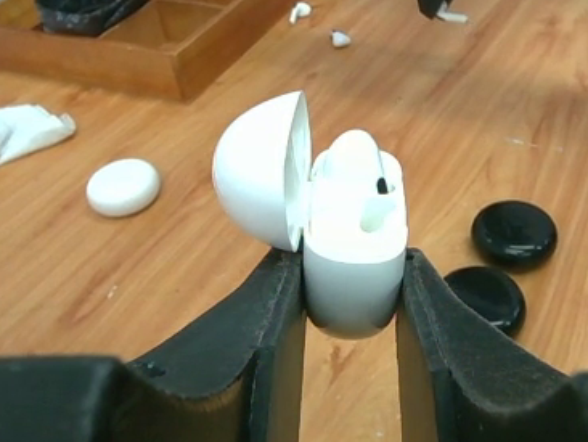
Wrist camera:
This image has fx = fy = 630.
Prompt: distance camera the white charging case at (352, 253)
A. 11.5 cm
B. 6.5 cm
Response: A. 11.5 cm

Prompt: What is the Euclidean distance between the white charging case at (352, 253) and the surface at (167, 200)?
A. 92.9 cm
B. 56.9 cm
C. 34.9 cm
Response: C. 34.9 cm

Prompt: Between the surface at (167, 370) and the surface at (349, 352), which is at greater depth?
A. the surface at (349, 352)
B. the surface at (167, 370)
Response: A. the surface at (349, 352)

Prompt: Taking depth into account, what's the distance between the surface at (121, 323) and the surface at (349, 352)?
A. 13.4 cm
B. 3.9 cm
C. 25.0 cm
D. 7.2 cm
Response: A. 13.4 cm

Prompt: Straight-line distance, the surface at (61, 290) to the surface at (167, 370)?
A. 17.6 cm
B. 34.9 cm
Response: B. 34.9 cm

Prompt: What's the depth to the surface at (469, 346)?
A. 13.3 cm
B. 8.5 cm
Response: B. 8.5 cm

Prompt: in the picture how much farther away the surface at (246, 15) is than the surface at (167, 200)
A. 1.8 cm
B. 13.2 cm
C. 6.8 cm
D. 3.5 cm
Response: B. 13.2 cm

